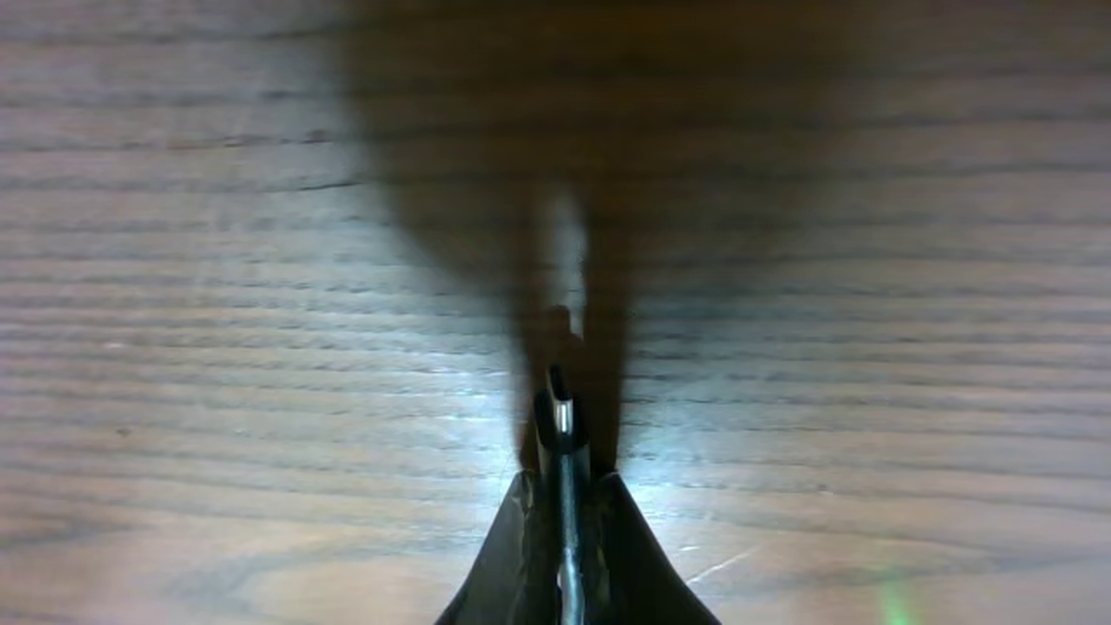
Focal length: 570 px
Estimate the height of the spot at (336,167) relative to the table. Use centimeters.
0.0cm
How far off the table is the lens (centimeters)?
5.0cm
